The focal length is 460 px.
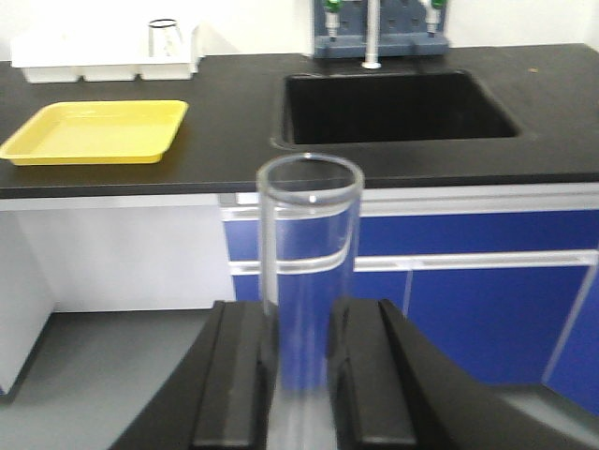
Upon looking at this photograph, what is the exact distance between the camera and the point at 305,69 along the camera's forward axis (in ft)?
4.311

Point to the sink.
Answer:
[393,107]

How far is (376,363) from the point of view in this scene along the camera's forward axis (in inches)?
3.75

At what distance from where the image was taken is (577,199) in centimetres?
90.4

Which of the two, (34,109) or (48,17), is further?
(48,17)

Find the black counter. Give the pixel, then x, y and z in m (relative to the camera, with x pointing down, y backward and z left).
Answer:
[235, 141], at (-0.145, -0.974, 0.133)

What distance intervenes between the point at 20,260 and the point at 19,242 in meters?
0.053

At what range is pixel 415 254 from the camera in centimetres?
97.3

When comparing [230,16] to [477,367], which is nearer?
[477,367]

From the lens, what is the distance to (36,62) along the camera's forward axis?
1229 mm

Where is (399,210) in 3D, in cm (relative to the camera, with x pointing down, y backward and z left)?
(0.1, -90.7, -19.8)

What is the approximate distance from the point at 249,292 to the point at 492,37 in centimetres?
107.1

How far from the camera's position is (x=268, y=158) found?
0.896m

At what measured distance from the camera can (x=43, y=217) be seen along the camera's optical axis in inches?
53.91

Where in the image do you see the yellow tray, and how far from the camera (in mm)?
(104, 131), 1023 mm

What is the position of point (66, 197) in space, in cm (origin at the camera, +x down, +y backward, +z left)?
(-2.3, -85.6, 42.5)

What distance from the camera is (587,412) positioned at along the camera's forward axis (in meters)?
1.250

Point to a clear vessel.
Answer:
(167,38)

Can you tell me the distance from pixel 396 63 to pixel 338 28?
208mm

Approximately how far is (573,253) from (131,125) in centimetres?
99.8
